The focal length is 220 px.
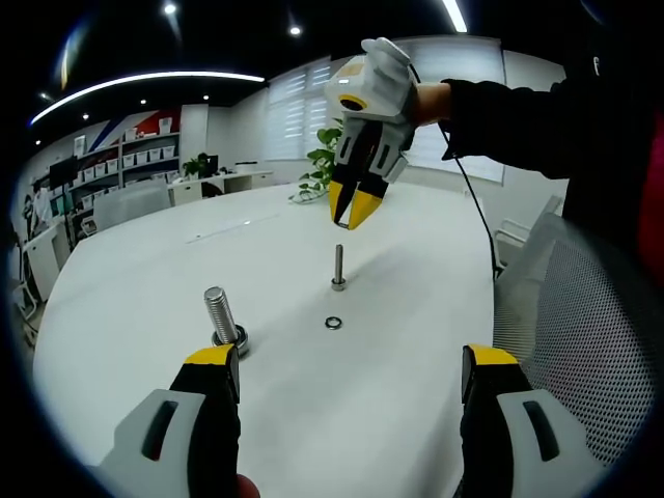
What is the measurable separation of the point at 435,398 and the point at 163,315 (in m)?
0.307

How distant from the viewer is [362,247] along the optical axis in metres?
0.426

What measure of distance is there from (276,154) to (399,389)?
4.180m

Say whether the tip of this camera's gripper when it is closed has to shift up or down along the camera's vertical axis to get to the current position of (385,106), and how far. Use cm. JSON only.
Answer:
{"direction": "up", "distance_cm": 18.8}

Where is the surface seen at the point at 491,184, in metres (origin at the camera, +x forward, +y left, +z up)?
(1.791, -1.502, 0.712)

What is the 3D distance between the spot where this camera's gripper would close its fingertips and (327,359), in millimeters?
77

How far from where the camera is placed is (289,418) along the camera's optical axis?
0.123 meters

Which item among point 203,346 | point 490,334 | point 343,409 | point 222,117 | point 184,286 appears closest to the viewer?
point 343,409

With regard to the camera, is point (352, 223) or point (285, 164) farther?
point (285, 164)

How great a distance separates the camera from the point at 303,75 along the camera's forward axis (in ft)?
9.123

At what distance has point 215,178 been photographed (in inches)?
99.13

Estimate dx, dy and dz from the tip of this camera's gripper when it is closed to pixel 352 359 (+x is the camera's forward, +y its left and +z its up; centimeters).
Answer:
(6.6, -0.4, -3.7)

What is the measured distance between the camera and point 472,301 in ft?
0.875

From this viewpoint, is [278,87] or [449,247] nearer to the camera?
[449,247]

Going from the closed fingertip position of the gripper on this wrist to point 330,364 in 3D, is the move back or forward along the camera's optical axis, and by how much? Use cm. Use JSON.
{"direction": "forward", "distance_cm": 6.0}

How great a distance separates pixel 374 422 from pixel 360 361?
62 millimetres

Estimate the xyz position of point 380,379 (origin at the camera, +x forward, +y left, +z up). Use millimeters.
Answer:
(162, -31, -106)

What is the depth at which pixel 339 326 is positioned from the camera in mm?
223

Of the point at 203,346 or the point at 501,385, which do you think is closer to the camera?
the point at 501,385

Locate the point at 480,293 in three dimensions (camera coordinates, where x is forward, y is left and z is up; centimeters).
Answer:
(28.6, -21.0, -6.0)

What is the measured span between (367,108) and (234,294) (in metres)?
0.266

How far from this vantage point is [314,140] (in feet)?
9.951

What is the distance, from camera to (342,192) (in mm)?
241

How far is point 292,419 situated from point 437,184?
248.1 centimetres

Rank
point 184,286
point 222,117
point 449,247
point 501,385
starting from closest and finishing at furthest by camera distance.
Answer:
point 501,385, point 184,286, point 449,247, point 222,117

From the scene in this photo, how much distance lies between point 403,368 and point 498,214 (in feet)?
7.594

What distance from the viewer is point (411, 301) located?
268mm
